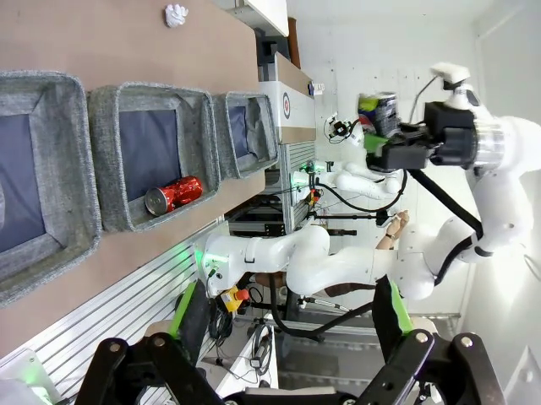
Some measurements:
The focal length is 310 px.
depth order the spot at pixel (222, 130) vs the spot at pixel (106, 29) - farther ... spot at pixel (222, 130)
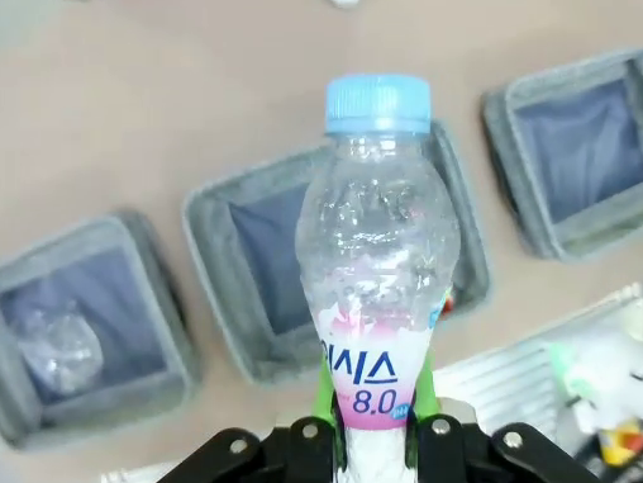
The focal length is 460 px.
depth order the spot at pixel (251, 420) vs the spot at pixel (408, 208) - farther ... spot at pixel (251, 420)
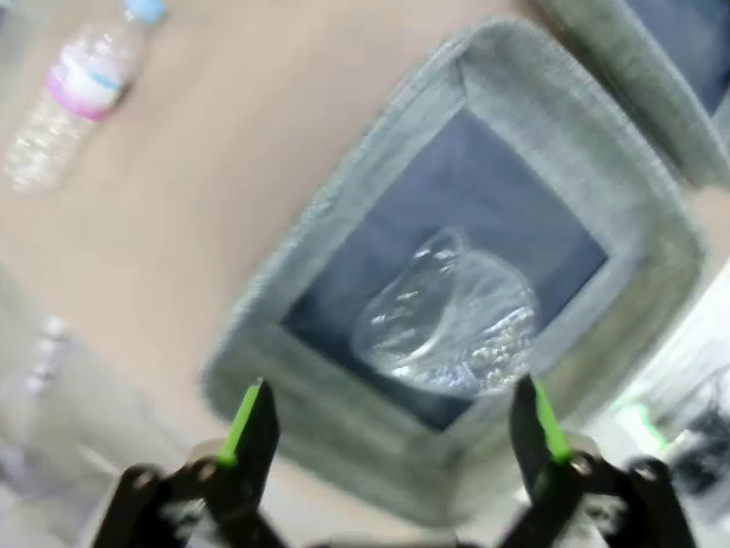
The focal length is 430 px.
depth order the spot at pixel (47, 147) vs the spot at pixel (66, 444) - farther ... spot at pixel (66, 444)
